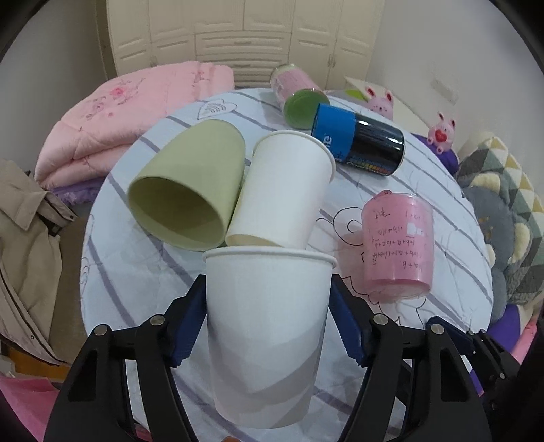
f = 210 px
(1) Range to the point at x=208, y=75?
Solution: Roughly 91.7 cm.
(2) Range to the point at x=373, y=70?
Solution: Maybe 135.5 cm.
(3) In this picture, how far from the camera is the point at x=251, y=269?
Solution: Depth: 8.3 cm.
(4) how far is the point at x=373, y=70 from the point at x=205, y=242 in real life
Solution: About 212.4 cm apart.
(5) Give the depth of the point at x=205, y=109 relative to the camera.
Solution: The depth is 28.1 cm.
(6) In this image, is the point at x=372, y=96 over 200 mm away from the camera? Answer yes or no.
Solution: Yes
